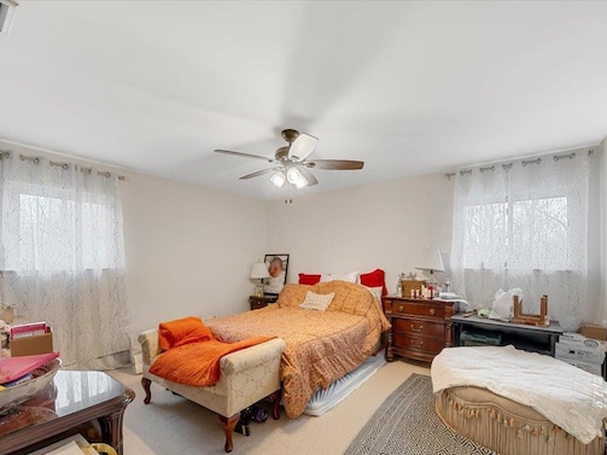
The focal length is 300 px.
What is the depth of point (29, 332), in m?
2.123
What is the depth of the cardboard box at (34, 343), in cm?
204.7
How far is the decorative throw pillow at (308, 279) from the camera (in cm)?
477.7
